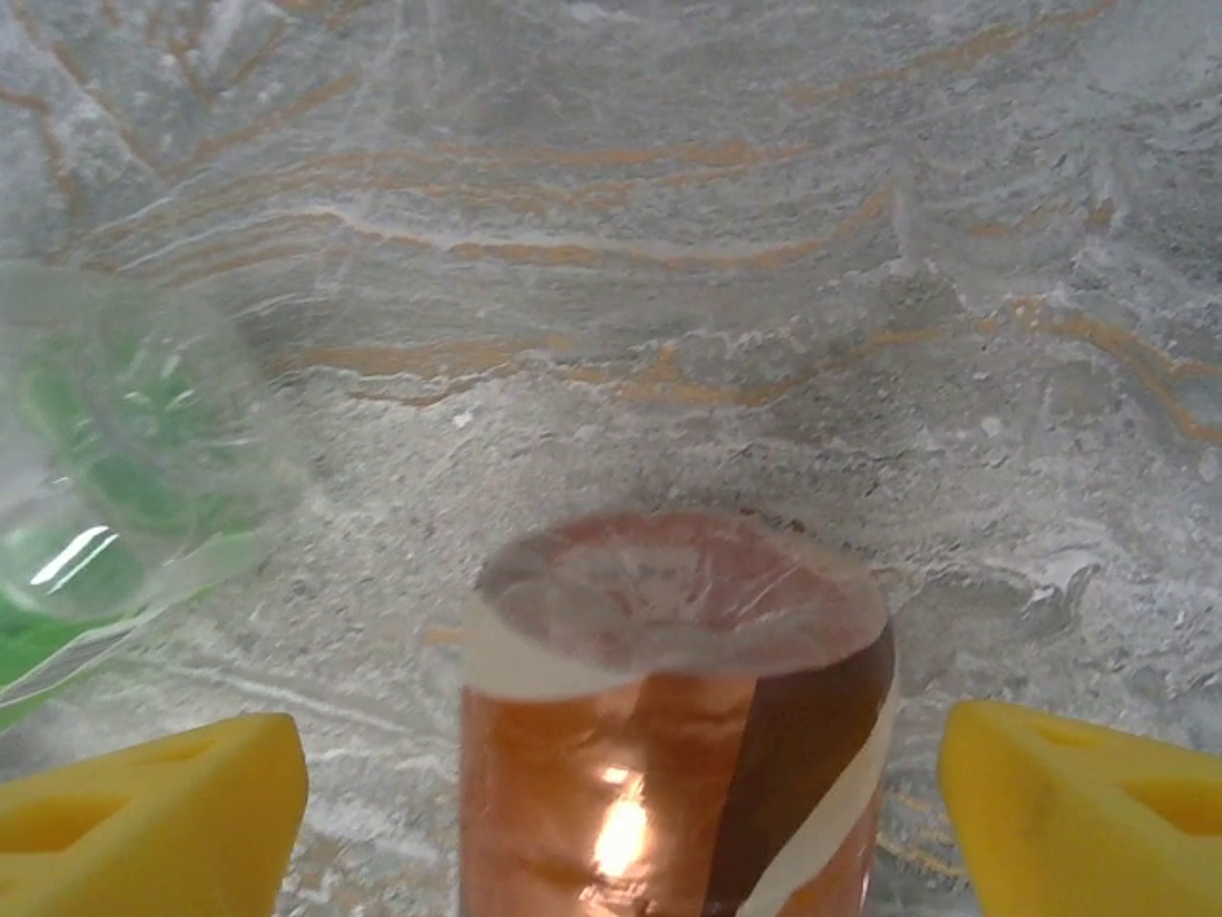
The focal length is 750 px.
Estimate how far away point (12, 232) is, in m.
0.176
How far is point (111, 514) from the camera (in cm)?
11.2
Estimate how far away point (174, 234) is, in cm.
16.5
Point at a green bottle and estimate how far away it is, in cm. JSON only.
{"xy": [96, 478], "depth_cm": 11.1}
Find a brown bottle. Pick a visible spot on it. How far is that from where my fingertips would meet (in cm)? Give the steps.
Where the fingertips would meet: pixel (621, 741), depth ≈ 9.3 cm
Brown bottle: pixel (669, 726), depth ≈ 7.9 cm
Ahead = object depth − fingertip depth = 7.9 − 9.3 = -1.4 cm
Right of the fingertips ≈ 0.5 cm
Down from the fingertips ≈ -0.7 cm
Distance = √(ahead² + right² + down²) = √((-1.4)² + 0.5² + (-0.7)²) = 1.6 cm
